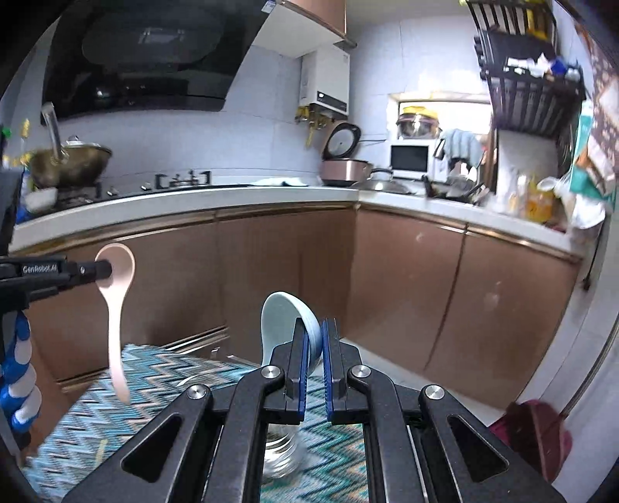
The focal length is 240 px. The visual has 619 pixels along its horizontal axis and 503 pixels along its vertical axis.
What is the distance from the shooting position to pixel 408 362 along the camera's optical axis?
3.029 feet

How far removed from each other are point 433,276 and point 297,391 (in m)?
0.839

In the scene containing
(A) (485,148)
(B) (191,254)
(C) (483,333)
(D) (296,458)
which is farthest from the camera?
(A) (485,148)

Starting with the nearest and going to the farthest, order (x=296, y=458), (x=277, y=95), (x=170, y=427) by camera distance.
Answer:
(x=170, y=427), (x=296, y=458), (x=277, y=95)

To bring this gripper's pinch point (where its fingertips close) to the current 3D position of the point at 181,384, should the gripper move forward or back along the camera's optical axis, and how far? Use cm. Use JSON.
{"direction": "forward", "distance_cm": 23.7}

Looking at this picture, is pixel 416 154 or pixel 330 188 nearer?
pixel 330 188

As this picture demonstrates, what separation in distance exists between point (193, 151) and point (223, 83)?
13.50 inches

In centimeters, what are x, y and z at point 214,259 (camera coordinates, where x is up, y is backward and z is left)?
(1.2, -57.1, 25.7)

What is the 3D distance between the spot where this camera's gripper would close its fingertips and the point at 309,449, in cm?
28.4

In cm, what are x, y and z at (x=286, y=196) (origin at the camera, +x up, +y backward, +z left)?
(19.6, -67.6, 8.3)

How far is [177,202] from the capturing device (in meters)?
0.453

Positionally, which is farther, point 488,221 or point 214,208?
point 488,221

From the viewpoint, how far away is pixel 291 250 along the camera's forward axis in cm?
75.9

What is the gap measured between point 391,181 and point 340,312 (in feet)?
2.067

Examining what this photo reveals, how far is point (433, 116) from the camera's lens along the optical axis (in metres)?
1.095

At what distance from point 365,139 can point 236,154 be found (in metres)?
0.856

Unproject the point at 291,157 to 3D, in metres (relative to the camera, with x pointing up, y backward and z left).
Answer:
(0.630, -1.316, 0.138)

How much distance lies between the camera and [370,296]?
1.000 m

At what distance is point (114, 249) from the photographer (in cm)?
17.7

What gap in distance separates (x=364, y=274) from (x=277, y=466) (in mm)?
857

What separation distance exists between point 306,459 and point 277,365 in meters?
0.306

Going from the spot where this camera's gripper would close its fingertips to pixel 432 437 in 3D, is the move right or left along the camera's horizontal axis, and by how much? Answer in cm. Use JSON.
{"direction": "right", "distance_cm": 3.0}

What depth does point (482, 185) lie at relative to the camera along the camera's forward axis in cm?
87.9

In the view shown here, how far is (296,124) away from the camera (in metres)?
1.263

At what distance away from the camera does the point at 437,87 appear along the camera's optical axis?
101.2cm

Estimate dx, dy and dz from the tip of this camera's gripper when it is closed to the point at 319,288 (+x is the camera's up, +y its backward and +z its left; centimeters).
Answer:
(-5.8, -79.0, -1.5)
